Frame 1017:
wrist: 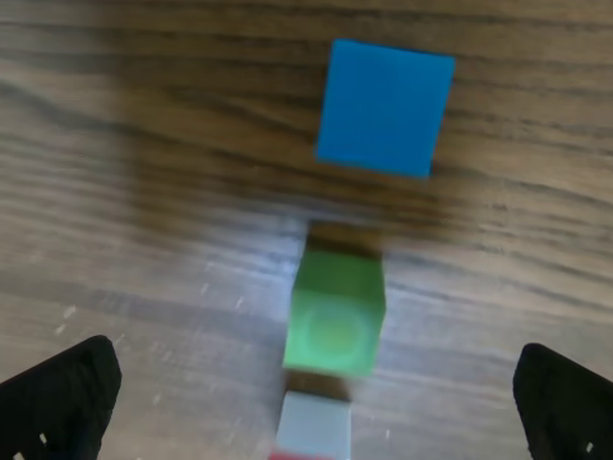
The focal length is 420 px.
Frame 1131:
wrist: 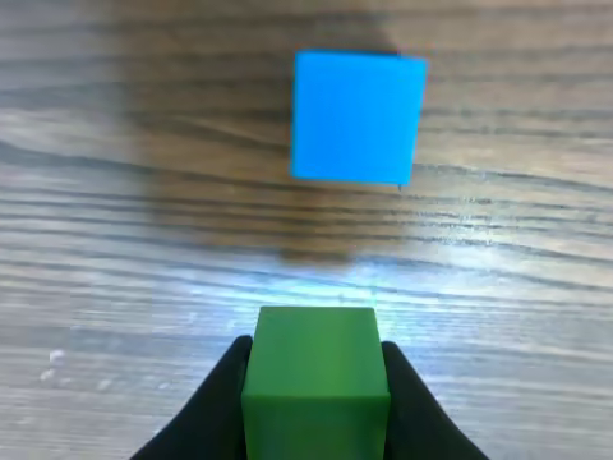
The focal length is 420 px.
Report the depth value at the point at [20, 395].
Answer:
The range from the camera to the point at [20, 395] is 147 mm.
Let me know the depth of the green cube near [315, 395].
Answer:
The camera is separated from the green cube near [315, 395] by 74 mm.
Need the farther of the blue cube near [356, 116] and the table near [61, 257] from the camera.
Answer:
Looking at the blue cube near [356, 116] and the table near [61, 257], the one further back is the table.
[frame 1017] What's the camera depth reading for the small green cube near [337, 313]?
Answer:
In camera coordinates, the small green cube near [337, 313] has a depth of 111 mm.
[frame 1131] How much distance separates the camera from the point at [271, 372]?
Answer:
The photo places the point at [271, 372] at a depth of 79 mm.
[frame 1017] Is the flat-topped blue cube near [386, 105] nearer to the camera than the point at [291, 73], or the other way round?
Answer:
Between the point at [291, 73] and the flat-topped blue cube near [386, 105], the one closer to the camera is the flat-topped blue cube near [386, 105].
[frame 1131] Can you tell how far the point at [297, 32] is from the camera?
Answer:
By my estimate, the point at [297, 32] is 97 mm from the camera.
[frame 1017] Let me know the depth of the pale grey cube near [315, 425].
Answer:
Along the camera's viewing axis, the pale grey cube near [315, 425] is 147 mm out.
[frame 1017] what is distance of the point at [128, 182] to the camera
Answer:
Looking through the camera, the point at [128, 182] is about 134 mm away.
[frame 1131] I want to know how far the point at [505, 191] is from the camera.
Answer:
The point at [505, 191] lies at roughly 112 mm from the camera.
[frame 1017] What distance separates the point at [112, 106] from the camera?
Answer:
Looking through the camera, the point at [112, 106] is about 126 mm away.
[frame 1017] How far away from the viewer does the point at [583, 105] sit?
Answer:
The distance between the lens and the point at [583, 105] is 111 mm.
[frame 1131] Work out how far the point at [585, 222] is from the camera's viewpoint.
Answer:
The point at [585, 222] appears at a camera distance of 115 mm.
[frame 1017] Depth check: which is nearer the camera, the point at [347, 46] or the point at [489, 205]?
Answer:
For the point at [347, 46] versus the point at [489, 205], closer to the camera is the point at [347, 46].
